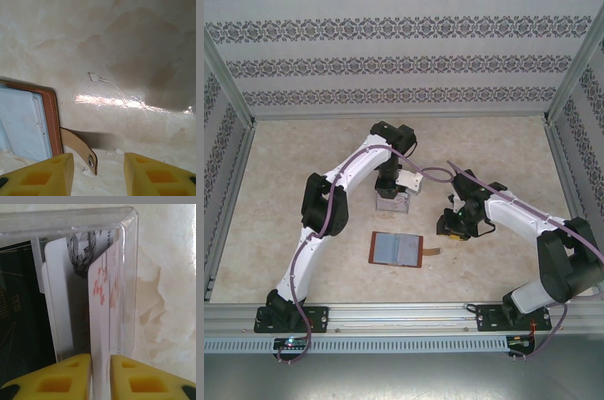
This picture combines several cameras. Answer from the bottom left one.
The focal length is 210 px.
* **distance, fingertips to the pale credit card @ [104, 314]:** 2.4 cm.
